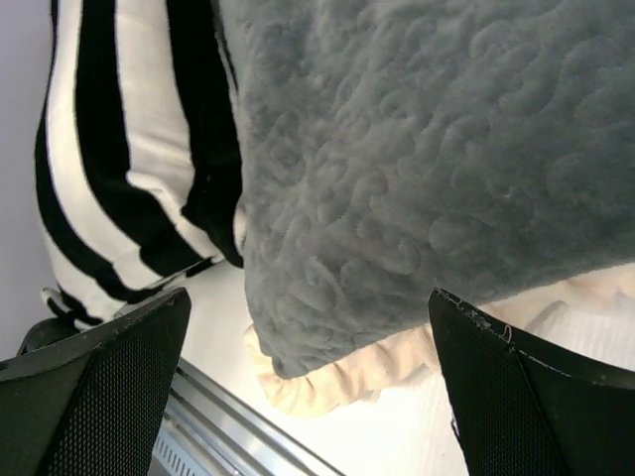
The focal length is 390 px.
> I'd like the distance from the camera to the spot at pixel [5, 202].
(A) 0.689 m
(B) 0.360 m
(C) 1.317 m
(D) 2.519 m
A
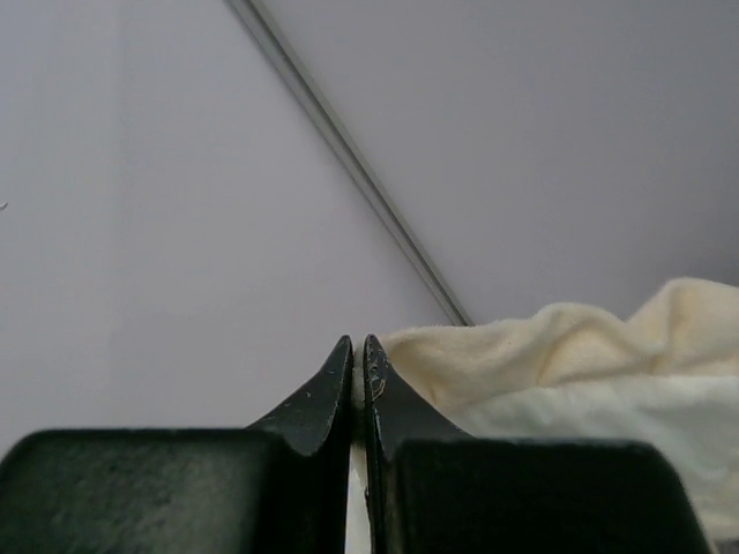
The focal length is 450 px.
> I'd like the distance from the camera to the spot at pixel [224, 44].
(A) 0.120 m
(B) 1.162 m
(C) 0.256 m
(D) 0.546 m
D
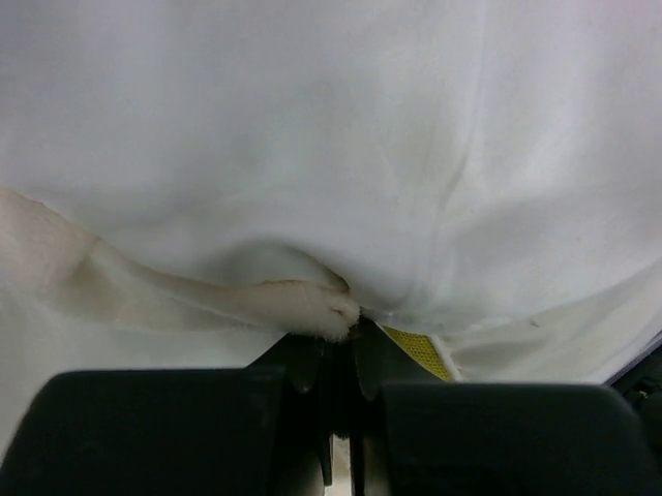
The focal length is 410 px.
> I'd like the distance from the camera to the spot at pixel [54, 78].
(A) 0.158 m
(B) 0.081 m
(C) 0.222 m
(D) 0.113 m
D
